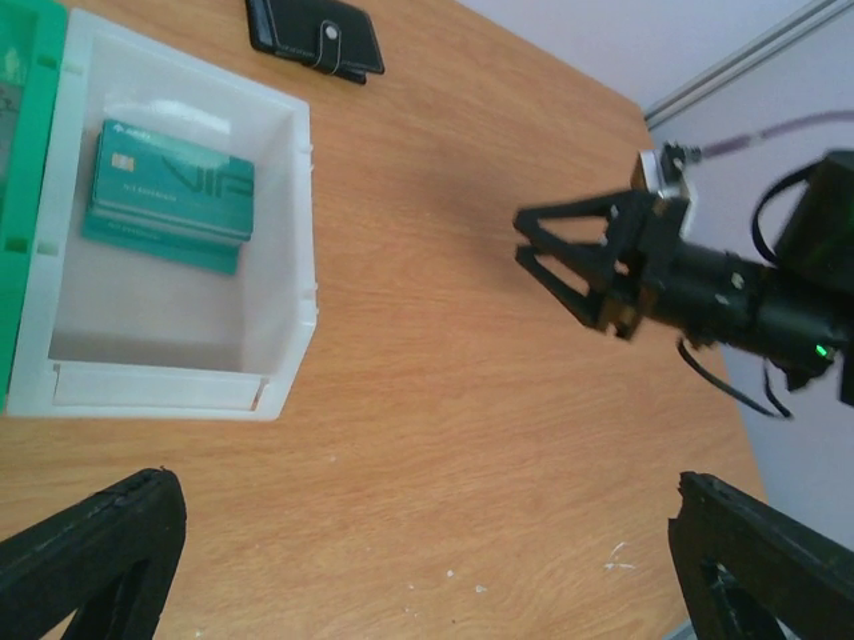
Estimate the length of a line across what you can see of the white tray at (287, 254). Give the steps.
True size ≈ 18.6 cm
Opposite edges: (158, 43), (158, 418)
Size in pixels = 418 − 43 = 375 px
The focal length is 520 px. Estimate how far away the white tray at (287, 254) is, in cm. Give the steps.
Depth = focal length × true size ÷ size in pixels = 520 × 18.6 ÷ 375 = 25.8 cm
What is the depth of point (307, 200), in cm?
28.7
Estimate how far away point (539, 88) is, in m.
0.669
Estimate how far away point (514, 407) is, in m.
0.450
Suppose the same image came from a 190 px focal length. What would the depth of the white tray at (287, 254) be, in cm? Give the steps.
Depth = focal length × true size ÷ size in pixels = 190 × 18.6 ÷ 375 = 9.4 cm
